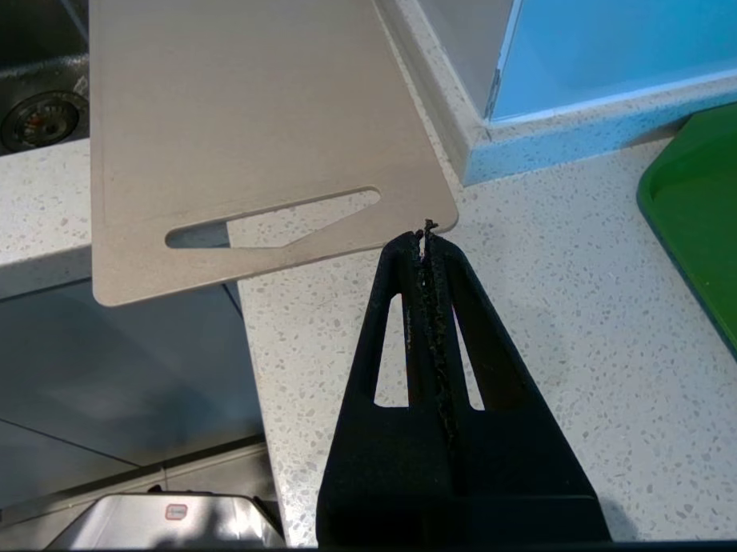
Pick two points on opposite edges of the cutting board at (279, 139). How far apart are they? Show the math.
Physical size ≈ 25.4 cm
Opposite edges: (91, 142), (427, 137)
Size in the image = √((427 - 91)² + (142 - 137)²) = 336 px
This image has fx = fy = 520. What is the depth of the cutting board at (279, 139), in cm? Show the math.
Depth = focal length × physical size / size in the image = 520 × 25.4 / 336 = 39.3 cm
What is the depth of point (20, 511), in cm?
103.9
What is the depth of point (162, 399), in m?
0.68
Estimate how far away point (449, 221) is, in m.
0.36
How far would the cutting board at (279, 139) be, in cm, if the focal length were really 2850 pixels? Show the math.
Depth = focal length × physical size / size in the image = 2850 × 25.4 / 336 = 215.4 cm
